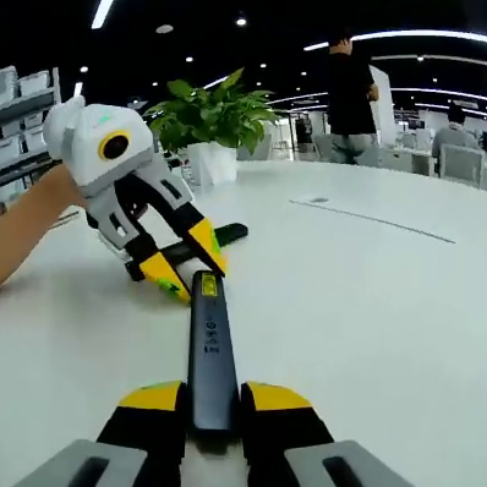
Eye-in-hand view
### Find the distance between the potted plant at (217, 121) and the laser pointer at (209, 335). Report lengths in millimetres. Just the number.
602

### Does the laser pointer at (209, 335) measure less than 40 mm from side to side? Write 1 for yes and 0 for no.
1

### Could you figure out which of the laser pointer at (209, 335) and the potted plant at (217, 121) is farther away?
potted plant

